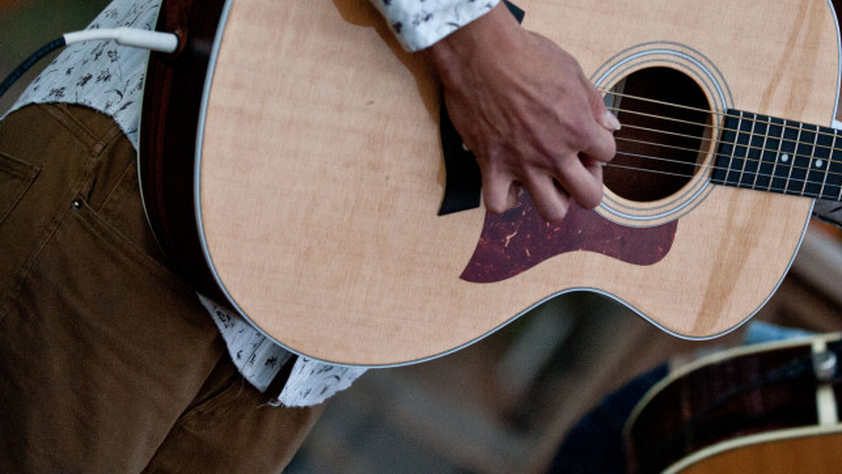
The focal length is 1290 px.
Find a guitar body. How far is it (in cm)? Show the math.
Location: (383, 164)
Endpoints: (147, 185), (833, 67)
Size in the image = sqrt((833 - 147)^2 + (185 - 67)^2) = 696 px
True size ≈ 44.4 cm
Depth = focal length * true size / size in the image = 1290 * 44.4 / 696 = 82.3 cm
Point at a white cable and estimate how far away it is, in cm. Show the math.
Location: (126, 38)
Endpoints: (64, 34), (176, 42)
Size in the image = sqrt((176 - 64)^2 + (42 - 34)^2) = 112 px
True size ≈ 6.5 cm
Depth = focal length * true size / size in the image = 1290 * 6.5 / 112 = 74.9 cm
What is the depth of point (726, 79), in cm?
92.0
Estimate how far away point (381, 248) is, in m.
0.81
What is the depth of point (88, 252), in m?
0.80
